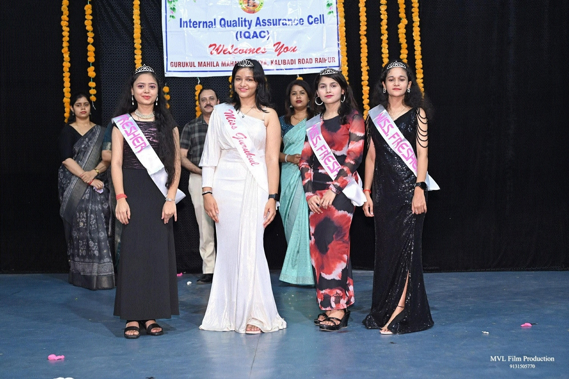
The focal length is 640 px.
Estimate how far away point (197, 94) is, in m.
5.461
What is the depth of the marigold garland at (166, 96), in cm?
543.4
